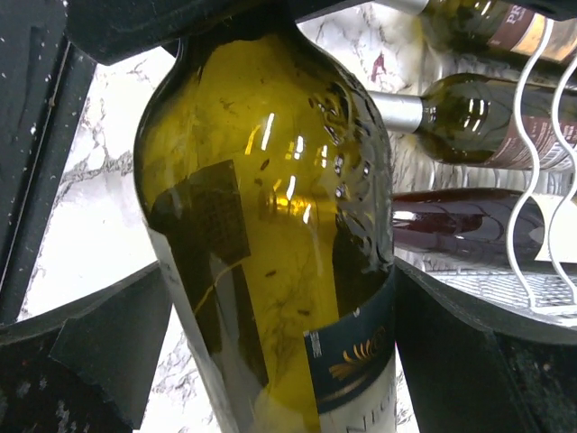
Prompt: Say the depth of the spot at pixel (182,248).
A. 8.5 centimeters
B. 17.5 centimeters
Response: A.

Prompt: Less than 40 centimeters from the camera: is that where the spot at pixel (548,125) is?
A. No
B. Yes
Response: B.

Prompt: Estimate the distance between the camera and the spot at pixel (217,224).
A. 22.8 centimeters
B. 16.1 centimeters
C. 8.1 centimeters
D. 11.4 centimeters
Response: C.

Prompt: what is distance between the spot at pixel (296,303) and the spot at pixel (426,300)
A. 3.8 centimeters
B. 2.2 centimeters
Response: A.

